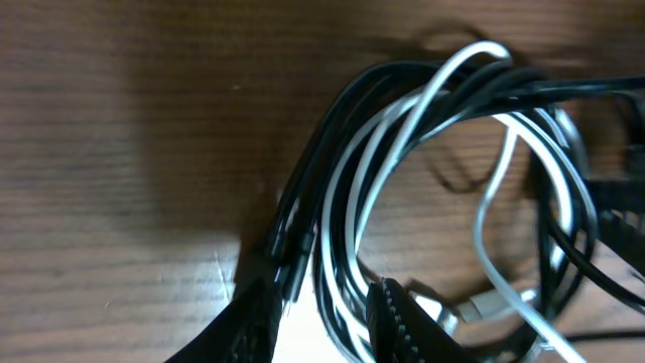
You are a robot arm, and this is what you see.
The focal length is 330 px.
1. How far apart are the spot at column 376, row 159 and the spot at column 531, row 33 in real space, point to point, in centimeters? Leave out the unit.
7.4
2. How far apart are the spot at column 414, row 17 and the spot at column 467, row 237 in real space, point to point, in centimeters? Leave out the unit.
8.7
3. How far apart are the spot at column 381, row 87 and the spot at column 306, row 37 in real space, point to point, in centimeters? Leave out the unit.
2.9
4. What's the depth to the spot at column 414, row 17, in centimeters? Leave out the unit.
10.8
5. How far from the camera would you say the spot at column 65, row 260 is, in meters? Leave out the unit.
0.103
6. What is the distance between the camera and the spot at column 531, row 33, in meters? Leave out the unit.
0.118
